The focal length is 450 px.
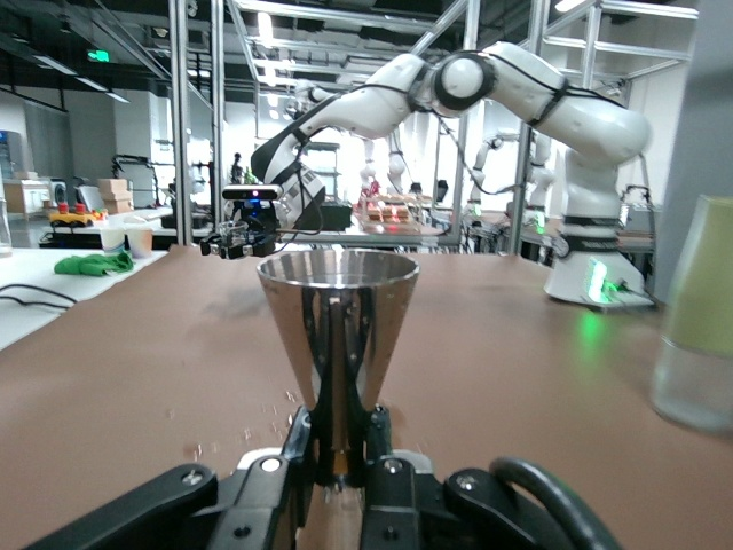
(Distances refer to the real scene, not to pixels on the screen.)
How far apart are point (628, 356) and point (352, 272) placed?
2.101ft

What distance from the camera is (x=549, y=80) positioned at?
2.641ft

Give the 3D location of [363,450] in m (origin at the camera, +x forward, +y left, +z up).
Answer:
(0.142, 0.002, -0.055)

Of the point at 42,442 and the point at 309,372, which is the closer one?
the point at 309,372

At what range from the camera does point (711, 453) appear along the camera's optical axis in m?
0.41

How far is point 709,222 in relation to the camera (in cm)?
43.5

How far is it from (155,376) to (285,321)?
1.540 ft

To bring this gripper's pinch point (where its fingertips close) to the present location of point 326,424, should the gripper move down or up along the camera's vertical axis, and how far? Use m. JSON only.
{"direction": "up", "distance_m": 0.018}

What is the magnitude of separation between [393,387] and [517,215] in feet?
4.13

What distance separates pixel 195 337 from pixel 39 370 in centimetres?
18.9

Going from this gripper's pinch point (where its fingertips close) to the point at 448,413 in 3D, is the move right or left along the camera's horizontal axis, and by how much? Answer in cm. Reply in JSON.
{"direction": "right", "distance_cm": 9.3}

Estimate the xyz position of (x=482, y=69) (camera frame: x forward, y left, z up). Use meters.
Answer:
(0.783, -0.200, 0.373)

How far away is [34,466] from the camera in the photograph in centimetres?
35.0

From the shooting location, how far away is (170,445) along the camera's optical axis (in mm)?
388

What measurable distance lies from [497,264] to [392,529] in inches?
54.83

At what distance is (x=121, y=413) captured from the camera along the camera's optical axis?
43.6 cm

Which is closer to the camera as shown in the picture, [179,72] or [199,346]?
[199,346]

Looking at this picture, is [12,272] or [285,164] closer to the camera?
[285,164]

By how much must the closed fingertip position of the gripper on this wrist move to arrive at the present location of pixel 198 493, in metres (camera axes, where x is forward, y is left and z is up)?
(-0.058, 0.031, 0.011)

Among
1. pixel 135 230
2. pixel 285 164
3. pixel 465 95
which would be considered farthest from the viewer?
pixel 135 230

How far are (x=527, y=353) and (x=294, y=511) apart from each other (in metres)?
0.58

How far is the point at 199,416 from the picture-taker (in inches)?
17.13

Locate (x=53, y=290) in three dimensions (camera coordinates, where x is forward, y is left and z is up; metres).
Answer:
(0.919, 0.661, -0.022)

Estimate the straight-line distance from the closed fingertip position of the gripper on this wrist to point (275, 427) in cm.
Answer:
28.2

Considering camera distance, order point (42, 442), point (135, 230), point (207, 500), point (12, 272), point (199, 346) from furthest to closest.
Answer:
point (135, 230) > point (12, 272) > point (199, 346) > point (42, 442) > point (207, 500)

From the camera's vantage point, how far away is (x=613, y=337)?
0.74 meters

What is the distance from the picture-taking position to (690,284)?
1.471ft
